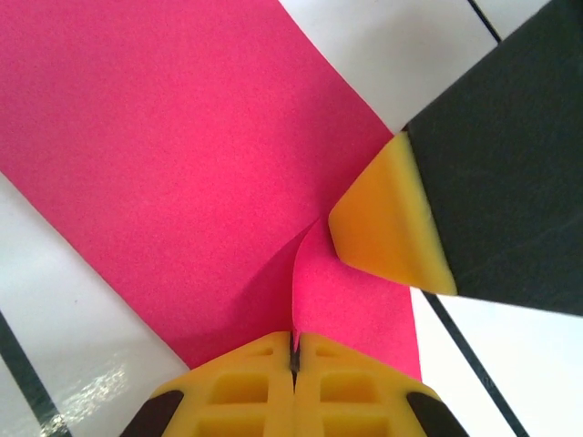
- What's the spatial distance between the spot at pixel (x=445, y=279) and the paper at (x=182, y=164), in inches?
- 2.9 in
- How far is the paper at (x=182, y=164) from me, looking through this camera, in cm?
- 10.1 cm
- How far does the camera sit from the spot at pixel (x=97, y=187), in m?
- 0.093 m
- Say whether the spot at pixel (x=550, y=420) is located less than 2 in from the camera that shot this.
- no
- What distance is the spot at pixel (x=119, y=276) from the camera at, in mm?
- 89 mm
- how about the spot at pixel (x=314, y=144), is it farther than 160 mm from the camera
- no
